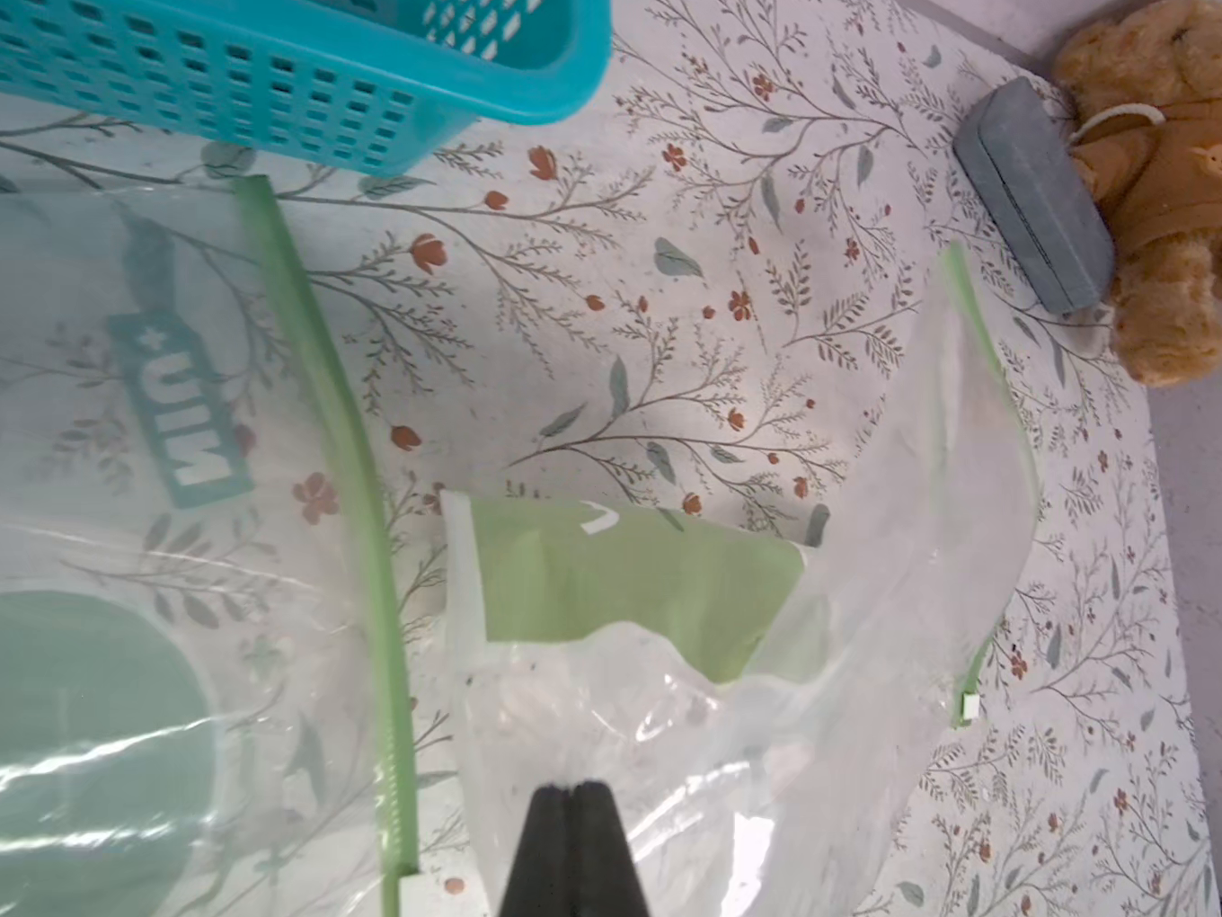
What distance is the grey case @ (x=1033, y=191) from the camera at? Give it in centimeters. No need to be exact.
42 centimeters
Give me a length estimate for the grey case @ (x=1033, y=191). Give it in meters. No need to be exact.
0.17 meters
